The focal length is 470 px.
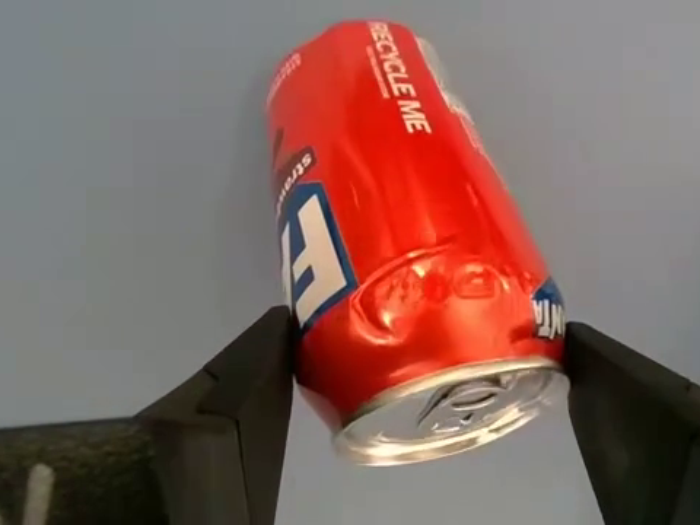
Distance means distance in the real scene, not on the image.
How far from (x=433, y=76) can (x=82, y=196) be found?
0.147 meters

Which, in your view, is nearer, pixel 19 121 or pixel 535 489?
pixel 19 121

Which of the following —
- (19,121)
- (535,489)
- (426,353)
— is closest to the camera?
(426,353)

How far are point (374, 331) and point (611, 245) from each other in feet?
0.600

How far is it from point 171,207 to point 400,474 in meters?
0.158

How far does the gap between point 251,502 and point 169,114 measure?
0.558 feet

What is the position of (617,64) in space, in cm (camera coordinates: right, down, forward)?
(13.2, -9.7, 22.0)

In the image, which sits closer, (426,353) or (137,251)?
(426,353)

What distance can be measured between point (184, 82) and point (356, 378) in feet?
0.535

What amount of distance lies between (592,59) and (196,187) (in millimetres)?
193

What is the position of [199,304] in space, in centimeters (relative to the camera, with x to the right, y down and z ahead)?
(-6.3, 1.7, 20.3)

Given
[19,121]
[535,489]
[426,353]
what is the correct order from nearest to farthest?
[426,353] → [19,121] → [535,489]

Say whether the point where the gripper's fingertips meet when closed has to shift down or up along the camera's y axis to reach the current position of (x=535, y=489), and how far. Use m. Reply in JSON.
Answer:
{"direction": "down", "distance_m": 0.099}

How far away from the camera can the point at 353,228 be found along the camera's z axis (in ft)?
0.335

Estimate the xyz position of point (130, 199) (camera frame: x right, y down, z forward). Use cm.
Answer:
(-8.8, -2.6, 19.8)

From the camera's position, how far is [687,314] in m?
0.234

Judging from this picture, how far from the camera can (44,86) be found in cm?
19.4

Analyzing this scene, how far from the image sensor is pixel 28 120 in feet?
0.635

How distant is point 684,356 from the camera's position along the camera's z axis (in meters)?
0.234

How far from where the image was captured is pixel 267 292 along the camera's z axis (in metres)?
0.208

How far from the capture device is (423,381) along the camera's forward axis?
8.6cm

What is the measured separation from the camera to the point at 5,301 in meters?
0.192

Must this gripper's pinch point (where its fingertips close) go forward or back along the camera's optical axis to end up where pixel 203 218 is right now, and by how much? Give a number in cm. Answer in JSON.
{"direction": "forward", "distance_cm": 9.5}

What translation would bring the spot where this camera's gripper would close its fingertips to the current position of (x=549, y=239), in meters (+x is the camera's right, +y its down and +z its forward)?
(0.074, -0.030, 0.109)

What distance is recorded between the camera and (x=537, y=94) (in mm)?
212

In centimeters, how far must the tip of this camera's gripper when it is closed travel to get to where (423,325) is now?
2.1
